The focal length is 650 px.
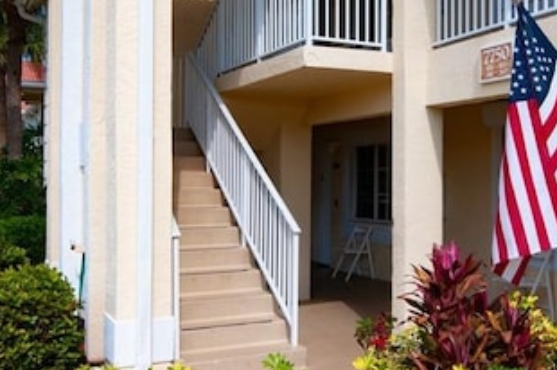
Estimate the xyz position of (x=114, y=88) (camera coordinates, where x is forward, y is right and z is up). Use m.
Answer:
(5.21, -1.28, 0.76)

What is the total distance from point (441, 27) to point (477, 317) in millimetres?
3383

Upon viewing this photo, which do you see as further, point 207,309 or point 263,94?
point 263,94

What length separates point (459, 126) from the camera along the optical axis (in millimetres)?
8772

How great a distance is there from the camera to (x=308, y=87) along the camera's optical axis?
7.57 m

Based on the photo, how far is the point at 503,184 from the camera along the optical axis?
431cm

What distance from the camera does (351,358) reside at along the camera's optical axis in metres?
6.59

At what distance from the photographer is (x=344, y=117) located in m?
7.70

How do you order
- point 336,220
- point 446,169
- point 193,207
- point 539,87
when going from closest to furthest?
point 539,87 < point 193,207 < point 446,169 < point 336,220

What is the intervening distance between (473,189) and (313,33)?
135 inches

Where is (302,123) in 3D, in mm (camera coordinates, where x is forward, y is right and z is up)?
(8738, 337, 837)

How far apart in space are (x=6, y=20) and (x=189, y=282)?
41.2 ft

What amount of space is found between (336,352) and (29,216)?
605 centimetres

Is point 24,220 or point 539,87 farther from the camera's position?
point 24,220

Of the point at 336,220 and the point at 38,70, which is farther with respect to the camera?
the point at 38,70

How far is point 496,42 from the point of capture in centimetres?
553

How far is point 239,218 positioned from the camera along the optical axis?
7168mm

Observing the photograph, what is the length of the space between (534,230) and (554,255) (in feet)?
11.6

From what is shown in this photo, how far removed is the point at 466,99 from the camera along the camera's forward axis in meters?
5.95

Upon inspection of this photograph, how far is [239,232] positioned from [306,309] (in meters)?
1.89

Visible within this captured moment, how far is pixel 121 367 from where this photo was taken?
16.9 ft

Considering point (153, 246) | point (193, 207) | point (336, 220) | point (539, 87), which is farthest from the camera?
point (336, 220)

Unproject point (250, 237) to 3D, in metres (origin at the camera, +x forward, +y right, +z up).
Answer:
(7.01, -0.28, -0.55)
